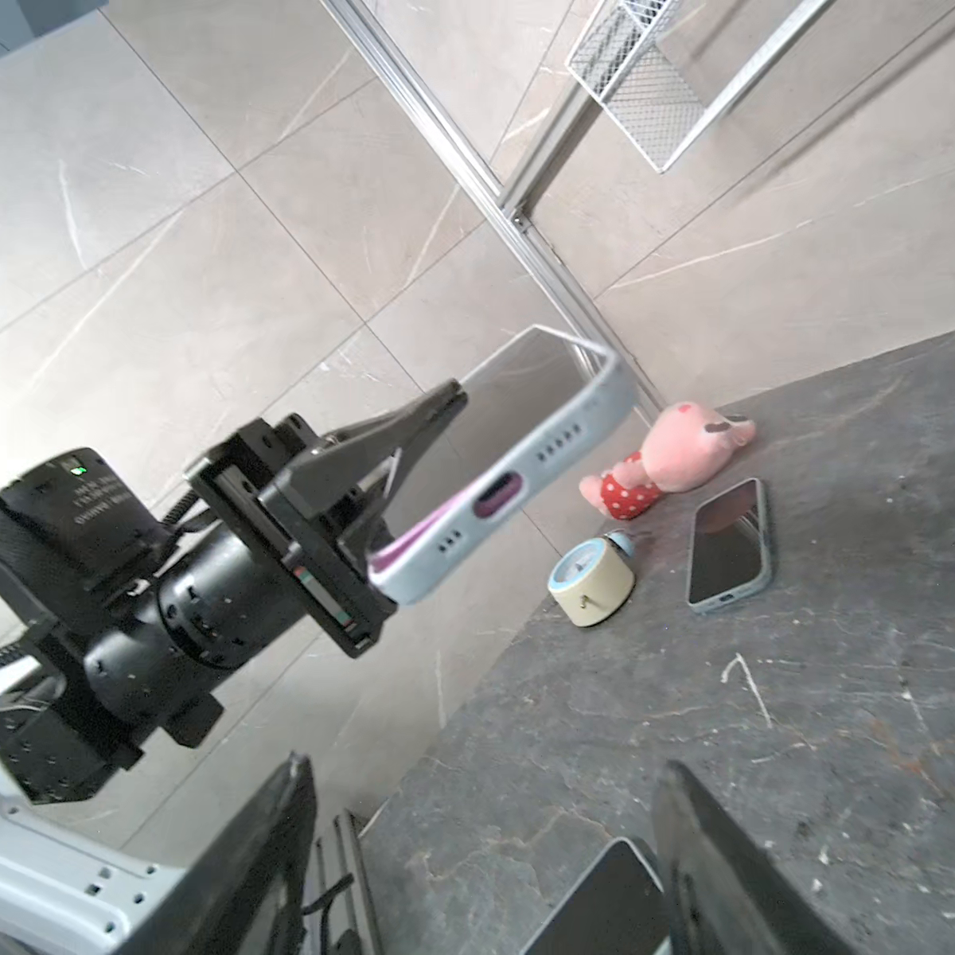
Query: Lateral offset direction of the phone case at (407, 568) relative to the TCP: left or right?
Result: Left
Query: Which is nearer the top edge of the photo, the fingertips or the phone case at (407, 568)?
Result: The phone case at (407, 568)
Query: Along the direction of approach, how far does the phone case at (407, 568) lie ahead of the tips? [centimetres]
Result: 3.3 cm
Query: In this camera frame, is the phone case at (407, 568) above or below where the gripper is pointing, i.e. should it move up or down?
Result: Up
